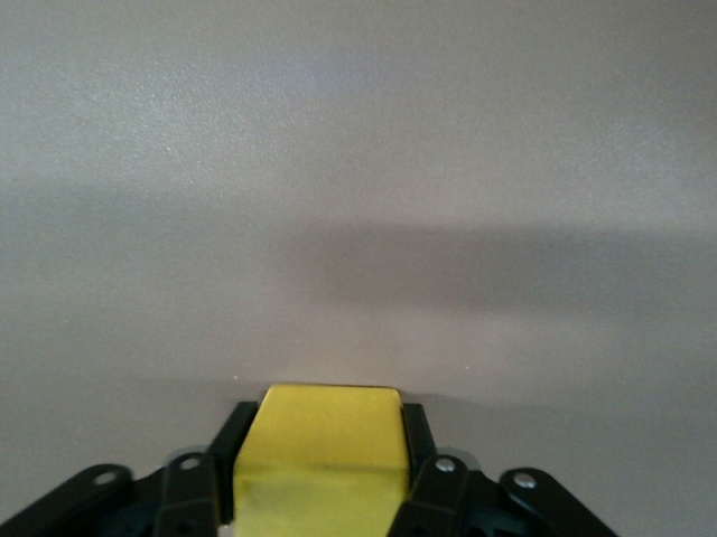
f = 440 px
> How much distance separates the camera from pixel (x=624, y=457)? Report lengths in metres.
0.167m or so.
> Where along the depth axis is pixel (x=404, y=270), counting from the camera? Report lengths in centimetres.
Looks like 15.7cm.
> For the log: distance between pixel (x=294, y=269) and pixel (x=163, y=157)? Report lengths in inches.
Just about 2.4in.
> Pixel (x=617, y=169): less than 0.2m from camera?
yes
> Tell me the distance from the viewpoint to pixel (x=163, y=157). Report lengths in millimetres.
153mm or so.
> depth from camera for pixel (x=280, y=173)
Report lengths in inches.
Its depth is about 6.0in.
